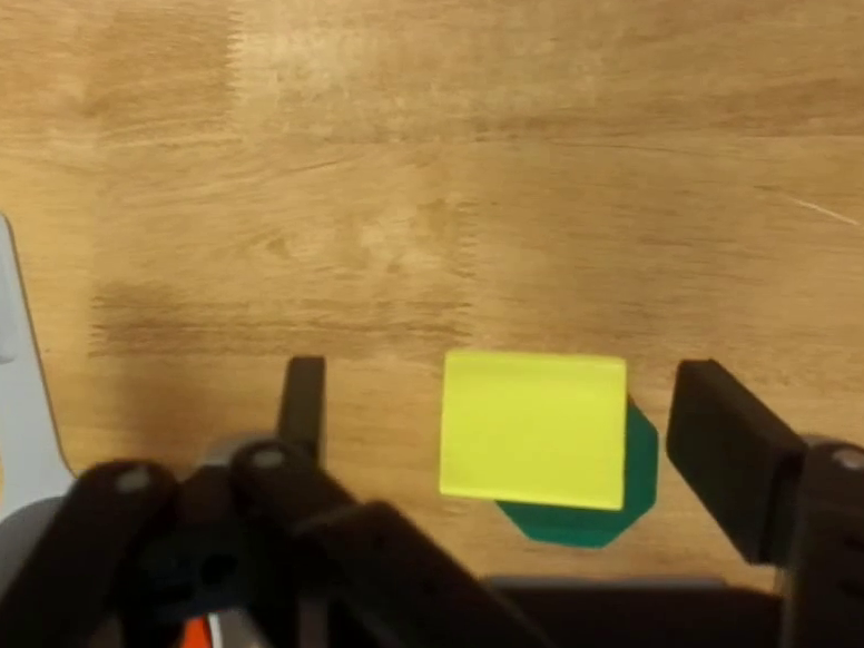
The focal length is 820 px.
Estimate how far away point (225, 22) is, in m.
0.282
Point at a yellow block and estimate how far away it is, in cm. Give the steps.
Location: (536, 404)
Edge pixels: (442, 426), (625, 433)
Span in pixels = sqrt((625 - 442)**2 + (433 - 426)**2) = 183 px
Actual span ~ 3.3 cm
Depth = focal length * actual span / span in pixels = 820 * 3.3 / 183 = 14.8 cm
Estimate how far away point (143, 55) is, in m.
0.289
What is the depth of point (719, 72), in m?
0.246
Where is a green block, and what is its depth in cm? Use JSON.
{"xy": [555, 524], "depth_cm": 17.9}
